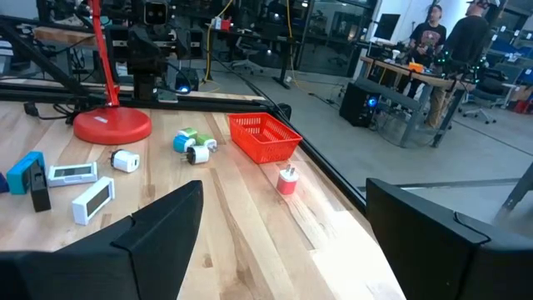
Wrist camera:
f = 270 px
In this photo, which edge of the white charger near (125, 159) faces toward the red charger near (287, 179): left or right?
Answer: right
If the gripper was sweeping rightward in the camera view to line up with the blue plug-in charger block near (19, 172) and stopped now, which describes its error, stopped short or overshot?
Answer: overshot
If a reach ended at the white charger near (125, 159) instead of the red charger near (287, 179), which way must the arm go to fix it, left or right?
Answer: right
